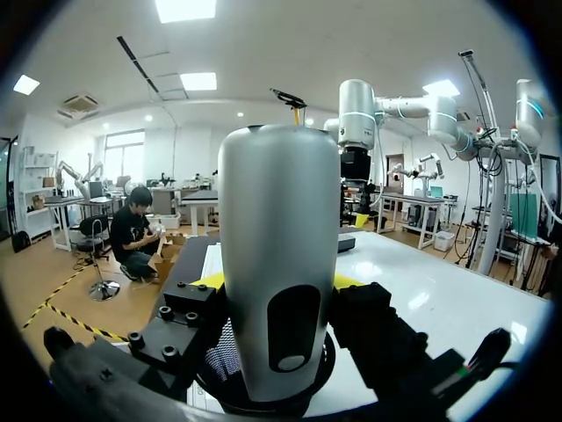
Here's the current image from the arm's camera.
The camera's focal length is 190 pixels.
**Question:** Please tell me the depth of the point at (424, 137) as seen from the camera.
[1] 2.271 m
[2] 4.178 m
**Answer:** [2]

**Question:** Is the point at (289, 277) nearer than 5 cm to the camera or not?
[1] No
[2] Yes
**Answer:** [1]

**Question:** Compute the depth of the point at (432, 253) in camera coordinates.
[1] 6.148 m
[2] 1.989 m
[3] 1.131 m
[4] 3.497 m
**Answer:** [2]

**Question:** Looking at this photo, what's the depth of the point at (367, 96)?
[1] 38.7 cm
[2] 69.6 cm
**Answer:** [1]

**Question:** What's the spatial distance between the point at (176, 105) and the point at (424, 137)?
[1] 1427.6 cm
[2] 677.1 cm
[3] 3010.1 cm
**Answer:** [2]

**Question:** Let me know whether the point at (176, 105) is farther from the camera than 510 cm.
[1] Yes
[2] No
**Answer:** [2]

